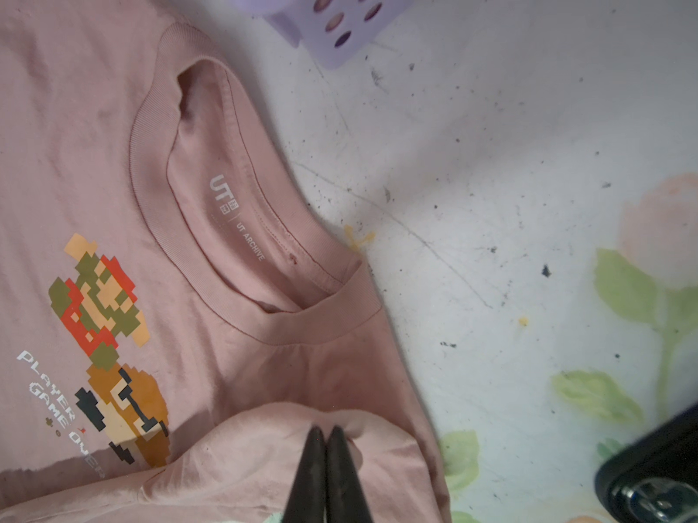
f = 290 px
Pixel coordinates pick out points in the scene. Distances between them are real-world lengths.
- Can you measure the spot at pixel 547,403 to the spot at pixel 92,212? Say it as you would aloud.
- Thirteen inches.
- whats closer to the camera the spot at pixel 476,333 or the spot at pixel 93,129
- The spot at pixel 476,333.
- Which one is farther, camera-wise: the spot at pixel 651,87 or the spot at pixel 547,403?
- The spot at pixel 547,403.
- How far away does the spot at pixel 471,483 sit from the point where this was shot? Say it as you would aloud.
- Seven inches.
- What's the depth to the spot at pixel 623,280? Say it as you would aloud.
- Six inches.
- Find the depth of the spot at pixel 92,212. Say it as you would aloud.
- Eight inches.
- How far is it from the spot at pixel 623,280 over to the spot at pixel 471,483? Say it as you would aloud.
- Five inches.
